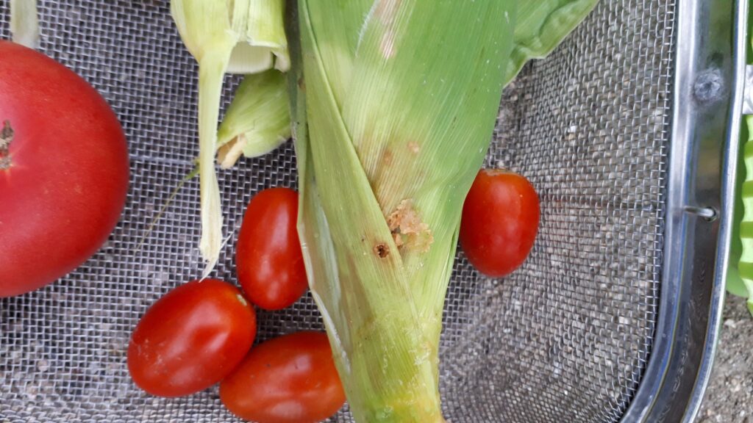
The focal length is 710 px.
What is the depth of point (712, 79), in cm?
18.4
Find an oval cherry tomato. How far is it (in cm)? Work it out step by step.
Location: (191, 338)
Endpoints: (134, 380), (244, 299)
Apparent span = √((244 − 134)² + (380 − 299)²) = 137 px
Real span ≈ 3.7 cm
Distance from the camera = focal length × real span ÷ apparent span = 710 × 3.7 ÷ 137 = 19.2 cm
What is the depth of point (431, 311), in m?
0.162
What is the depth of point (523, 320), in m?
0.219
